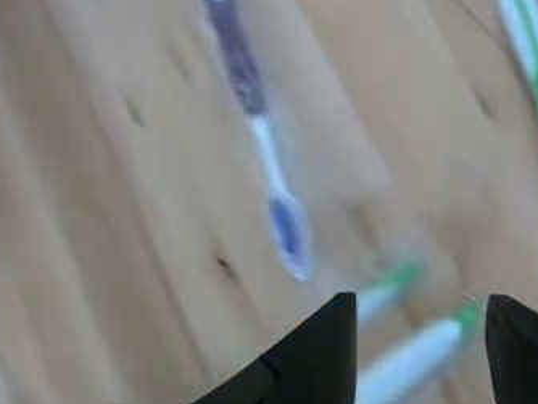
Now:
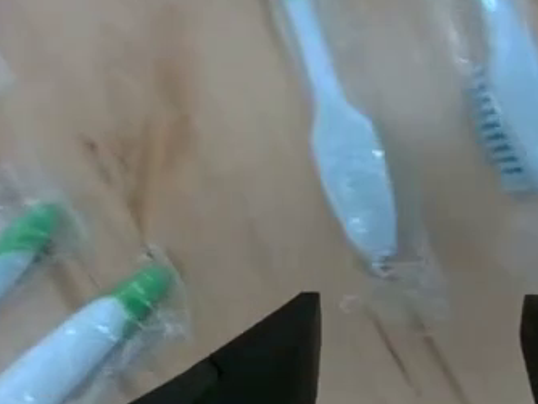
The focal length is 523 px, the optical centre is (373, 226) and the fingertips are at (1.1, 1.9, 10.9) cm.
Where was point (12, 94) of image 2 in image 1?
[390, 192]
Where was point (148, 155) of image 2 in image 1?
[471, 233]
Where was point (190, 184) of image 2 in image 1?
[498, 253]
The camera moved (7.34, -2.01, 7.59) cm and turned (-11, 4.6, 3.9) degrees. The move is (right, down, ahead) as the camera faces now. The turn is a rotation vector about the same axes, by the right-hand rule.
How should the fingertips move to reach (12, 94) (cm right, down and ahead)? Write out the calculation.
In image 1: (390, 192)
Lens distortion: small
Without the rotation = (390, 192) rotated by (11, -4.6, -3.9) degrees = (342, 89)
Disparity in x = 342 - 12 = 330 px
Pixels from centre = 342 - 373 = -31 px
Depth = (focal length · move right - pixels from centre · move ahead) / disparity = (523 · 7.34 - (-31) · 7.59) / 330 = (3838.82 - (-235.29)) / 330 = 4074.11 / 330 = 12.3 cm
Right of the camera ≈ -8.6 cm
Down from the camera ≈ -3.2 cm
Offset = (right, down, depth) - fingertips = (-8.6, -3.2, 12.3) - (1.1, 1.9, 10.9) = (-9.7, -5.1, 1.4) cm
Between the fingers? no
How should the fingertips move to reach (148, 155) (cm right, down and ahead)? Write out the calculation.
In image 1: (471, 233)
Lens distortion: small
Without the rotation = (471, 233) rotated by (11, -4.6, -3.9) degrees = (426, 127)
Disparity in x = 426 - 148 = 278 px
Pixels from centre = 426 - 373 = 53 px
Depth = (focal length · move right - pixels from centre · move ahead) / disparity = (523 · 7.34 - 53 · 7.59) / 278 = (3838.82 - 402.27) / 278 = 3436.55 / 278 = 12.4 cm
Right of the camera = (x - centre x) · depth / focal length = (148 - 373) · 12.4 / 523 = -5.3 cm
Down from the camera = (y - centre y) · depth / focal length = (155 - 226) · 12.4 / 523 = -1.7 cm
Offset = (right, down, depth) - fingertips = (-5.3, -1.7, 12.4) - (1.1, 1.9, 10.9) = (-6.4, -3.6, 1.5) cm
Between the fingers? no
